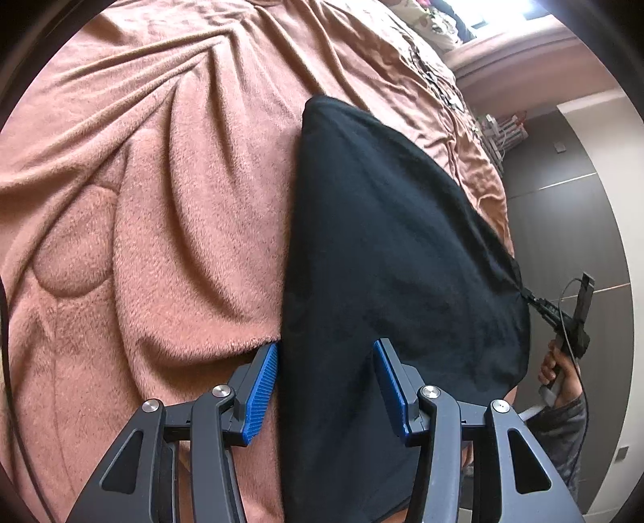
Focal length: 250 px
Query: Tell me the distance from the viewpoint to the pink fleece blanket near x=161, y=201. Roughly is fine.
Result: From the lens, the pink fleece blanket near x=161, y=201 is about 96mm away.
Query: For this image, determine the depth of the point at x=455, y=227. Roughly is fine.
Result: The distance from the camera to the point at x=455, y=227 is 211mm.
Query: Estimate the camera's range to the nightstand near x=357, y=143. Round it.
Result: I can't tell, because I don't see any nightstand.
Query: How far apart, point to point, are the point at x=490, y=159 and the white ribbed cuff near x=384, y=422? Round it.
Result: I can't spot any white ribbed cuff.
